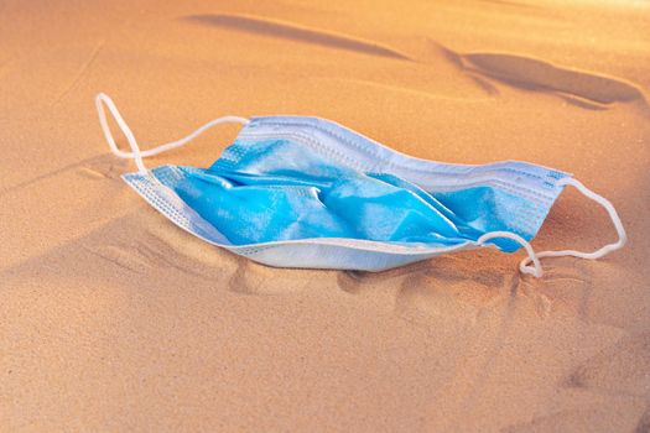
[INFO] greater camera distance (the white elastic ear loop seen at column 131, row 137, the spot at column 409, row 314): the white elastic ear loop seen at column 131, row 137
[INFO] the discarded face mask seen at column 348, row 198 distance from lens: 62.0 cm
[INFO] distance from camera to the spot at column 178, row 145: 69.2 cm
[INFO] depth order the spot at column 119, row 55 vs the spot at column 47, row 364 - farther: the spot at column 119, row 55
